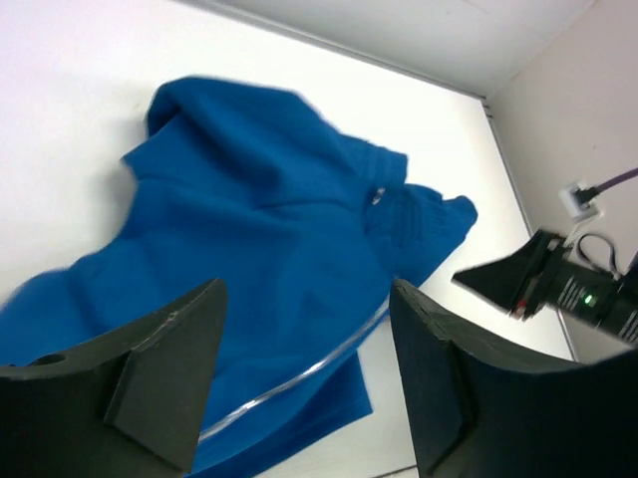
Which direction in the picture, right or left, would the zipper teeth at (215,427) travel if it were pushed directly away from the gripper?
left
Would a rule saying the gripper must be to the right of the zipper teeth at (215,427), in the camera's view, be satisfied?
yes
